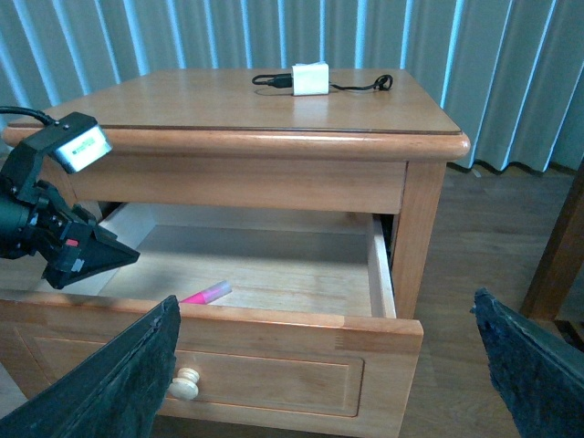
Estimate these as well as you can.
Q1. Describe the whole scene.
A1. A wooden piece of furniture stands with its drawer pulled open, and a small pink and white object lies inside the drawer. A white block-shaped item with a black cable sits on top, and a dark robot arm or gripper reaches in from the left. Two dark gripper fingers show at the bottom of the view, and blue-grey curtains hang behind.

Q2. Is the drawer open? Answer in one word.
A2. Yes

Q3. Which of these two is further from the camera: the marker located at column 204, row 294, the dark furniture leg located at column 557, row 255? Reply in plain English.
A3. That's the dark furniture leg.

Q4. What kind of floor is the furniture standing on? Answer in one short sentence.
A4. It stands on a brownish-grey floor that looks like wood.

